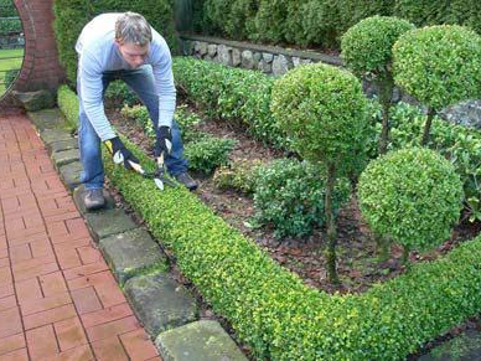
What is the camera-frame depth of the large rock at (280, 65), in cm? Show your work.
Edge pixels: (280, 54), (280, 75)
Physical size across the line of sight ≈ 26.4 cm
Size in the image = 75 − 54 = 21 px
Focal length ≈ 490 px
Depth = focal length × physical size ÷ size in the image = 490 × 26.4 ÷ 21 = 616.0 cm
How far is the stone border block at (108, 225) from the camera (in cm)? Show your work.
Edge pixels: (89, 227), (129, 215)
Physical size across the line of sight ≈ 29.1 cm
Size in the image = √((129 − 89)² + (227 − 215)²) = 42 px
Depth = focal length × physical size ÷ size in the image = 490 × 29.1 ÷ 42 = 339.5 cm
